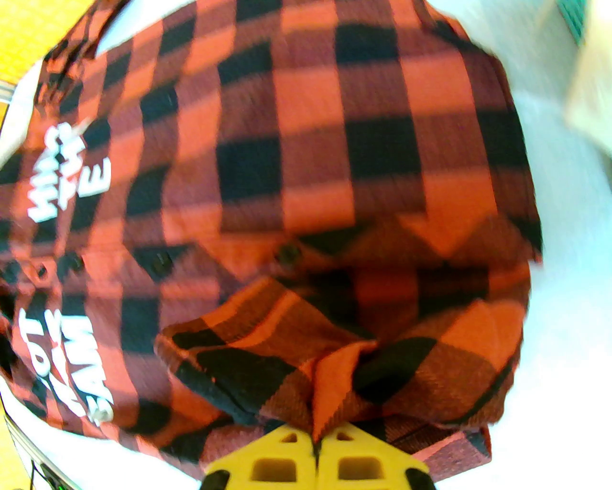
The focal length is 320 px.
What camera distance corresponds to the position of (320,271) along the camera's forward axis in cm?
16.1

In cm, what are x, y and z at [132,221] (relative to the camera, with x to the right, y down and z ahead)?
(-11.6, -2.5, 19.4)

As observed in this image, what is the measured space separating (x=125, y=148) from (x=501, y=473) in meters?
0.358

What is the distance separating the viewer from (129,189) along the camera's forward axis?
0.655ft

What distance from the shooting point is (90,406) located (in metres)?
0.206

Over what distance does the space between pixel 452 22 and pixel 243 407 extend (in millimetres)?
240

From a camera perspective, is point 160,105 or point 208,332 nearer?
point 208,332

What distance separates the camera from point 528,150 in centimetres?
14.5

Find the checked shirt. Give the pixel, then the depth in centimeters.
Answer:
(306, 168), 16.6 centimeters

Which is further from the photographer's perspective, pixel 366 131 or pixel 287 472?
pixel 366 131

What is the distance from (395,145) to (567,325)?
14.7cm

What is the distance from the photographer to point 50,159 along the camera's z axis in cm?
24.1

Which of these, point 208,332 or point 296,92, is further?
point 296,92

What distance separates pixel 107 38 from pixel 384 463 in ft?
1.366

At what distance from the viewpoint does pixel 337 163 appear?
162mm

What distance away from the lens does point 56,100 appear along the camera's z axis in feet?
0.832

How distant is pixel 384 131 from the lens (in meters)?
0.156

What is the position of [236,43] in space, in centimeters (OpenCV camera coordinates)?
(-4.8, -15.3, 18.4)
